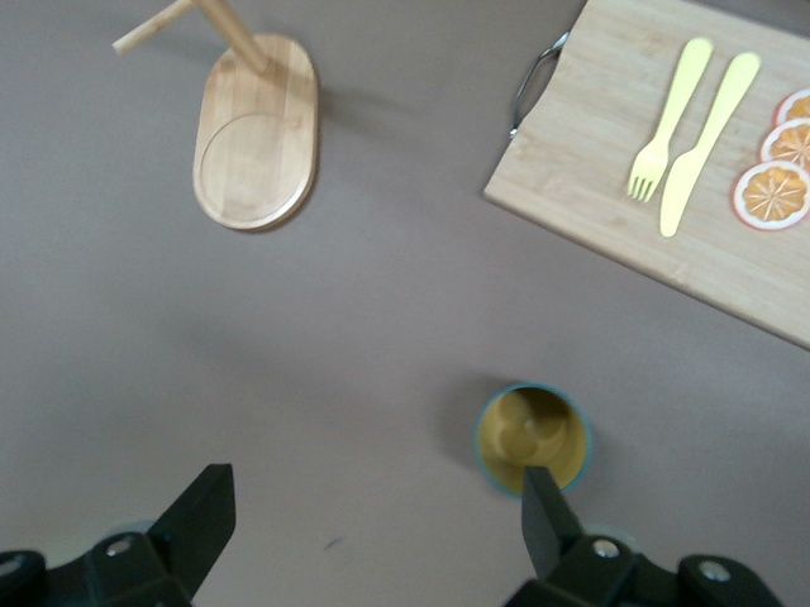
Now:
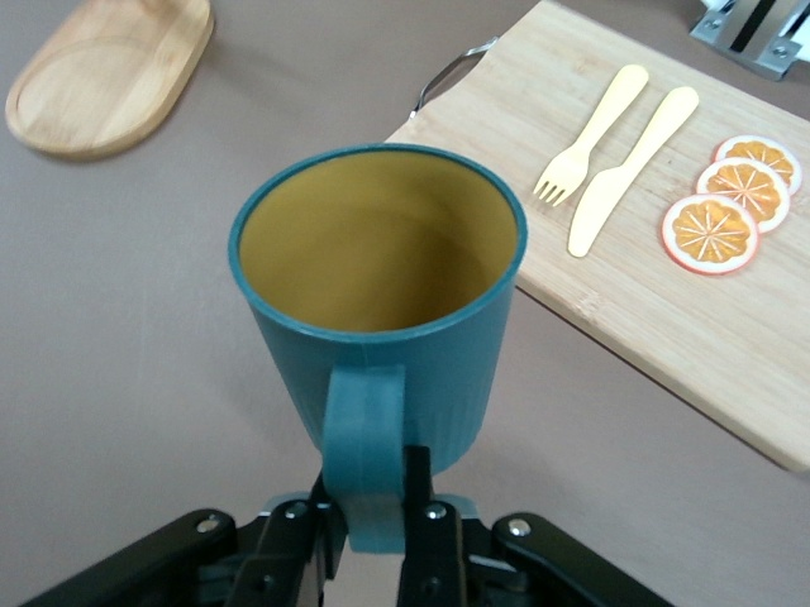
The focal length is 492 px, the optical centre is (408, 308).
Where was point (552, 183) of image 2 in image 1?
[641, 178]
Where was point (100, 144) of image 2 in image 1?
[281, 213]
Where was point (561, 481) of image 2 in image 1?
[675, 396]
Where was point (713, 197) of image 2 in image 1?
[775, 163]
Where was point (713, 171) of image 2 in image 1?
[774, 136]
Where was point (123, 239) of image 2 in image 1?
[326, 285]
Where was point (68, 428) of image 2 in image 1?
[349, 420]
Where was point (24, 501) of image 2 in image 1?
[343, 466]
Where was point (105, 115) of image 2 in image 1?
[272, 188]
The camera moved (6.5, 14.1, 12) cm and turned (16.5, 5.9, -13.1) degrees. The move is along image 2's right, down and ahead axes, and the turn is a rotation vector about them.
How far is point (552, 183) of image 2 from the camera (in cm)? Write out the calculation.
Same point in image 1: (641, 178)
Lens distortion: small
Without the rotation = (641, 178) rotated by (-16.5, -5.9, 13.1) degrees = (584, 371)
Disparity in y = 371 - 183 = 188 px
Pixels from centre = 371 - 308 = 63 px
Depth = (focal length × move down - pixels from centre × move ahead) / disparity = (492 × 14.1 - 63 × 12) / 188 = (6937.2 - 756) / 188 = 6181.2 / 188 = 32.9 cm
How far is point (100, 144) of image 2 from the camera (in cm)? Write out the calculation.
Same point in image 1: (281, 213)
Lens distortion: small
Without the rotation = (281, 213) rotated by (-16.5, -5.9, 13.1) degrees = (238, 322)
Disparity in y = 322 - 144 = 178 px
Pixels from centre = 322 - 308 = 14 px
Depth = (focal length × move down - pixels from centre × move ahead) / disparity = (492 × 14.1 - 14 × 12) / 178 = (6937.2 - 168) / 178 = 6769.2 / 178 = 38.0 cm
